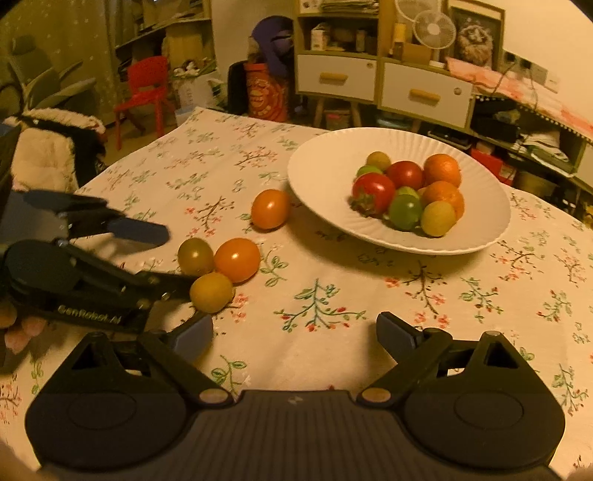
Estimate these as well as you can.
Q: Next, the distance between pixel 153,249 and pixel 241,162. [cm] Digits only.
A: 15.9
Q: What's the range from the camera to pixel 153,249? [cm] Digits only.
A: 22.4
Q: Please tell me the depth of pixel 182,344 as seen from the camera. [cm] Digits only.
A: 8.9
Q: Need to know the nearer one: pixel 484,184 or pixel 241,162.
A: pixel 484,184
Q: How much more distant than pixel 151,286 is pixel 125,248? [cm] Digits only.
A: 8.8
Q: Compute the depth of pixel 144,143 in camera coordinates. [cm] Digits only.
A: 132.9
